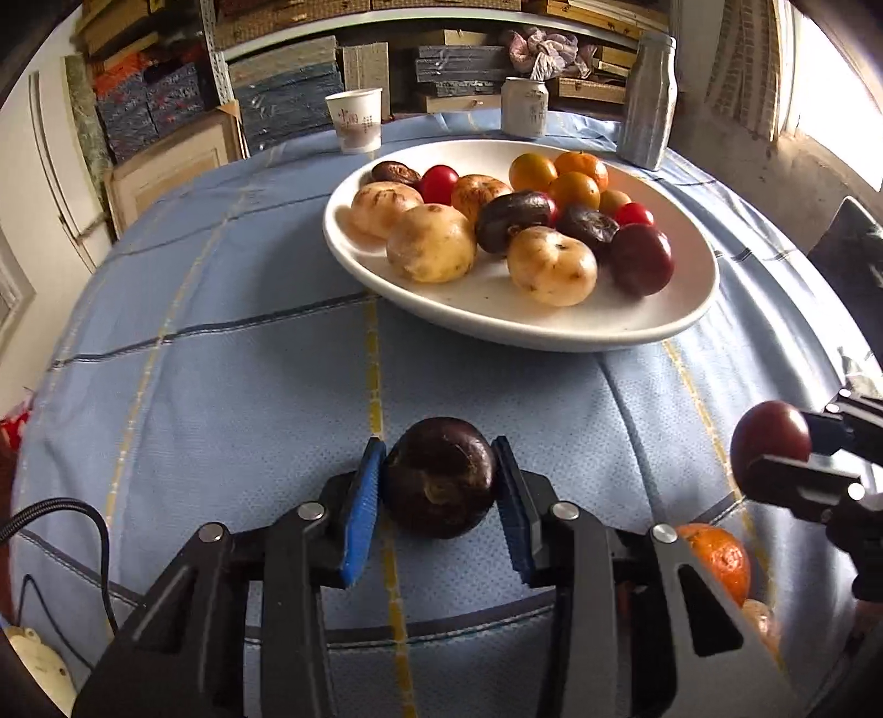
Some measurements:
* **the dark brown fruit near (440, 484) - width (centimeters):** 3.6
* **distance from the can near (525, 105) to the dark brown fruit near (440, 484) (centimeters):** 46.2
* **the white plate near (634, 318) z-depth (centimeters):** 15.5
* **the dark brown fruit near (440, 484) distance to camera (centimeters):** 9.9
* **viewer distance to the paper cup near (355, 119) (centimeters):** 32.4
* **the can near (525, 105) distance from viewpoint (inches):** 13.4
